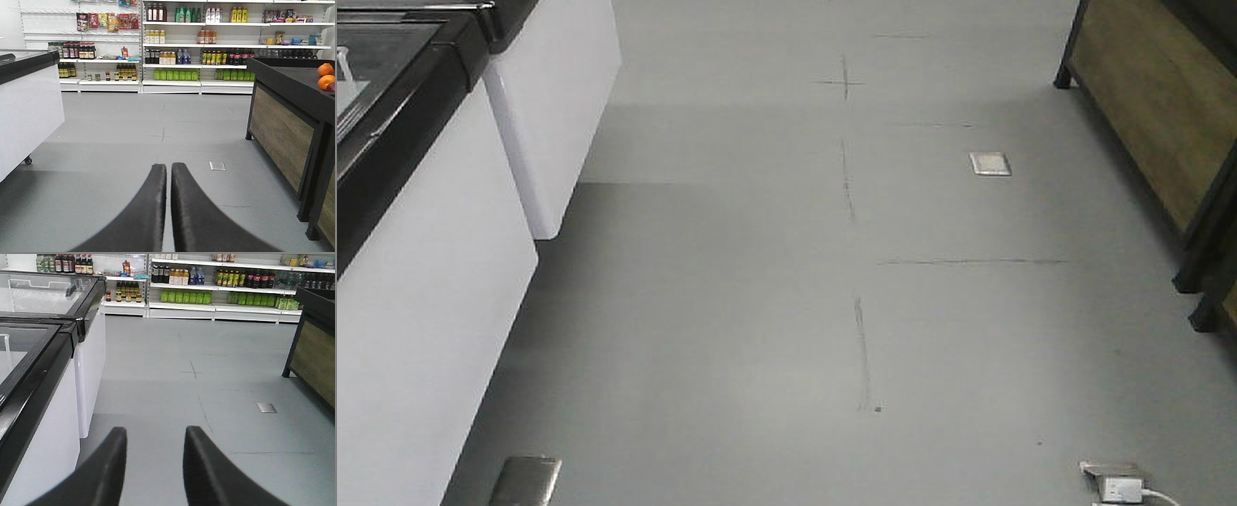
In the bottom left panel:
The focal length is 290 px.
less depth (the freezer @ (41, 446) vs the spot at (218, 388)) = freezer @ (41, 446)
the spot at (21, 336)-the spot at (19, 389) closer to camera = spot at (19, 389)
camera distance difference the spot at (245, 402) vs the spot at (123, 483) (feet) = 7
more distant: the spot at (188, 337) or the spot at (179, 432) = spot at (188, 337)
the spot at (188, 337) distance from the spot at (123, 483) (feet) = 11
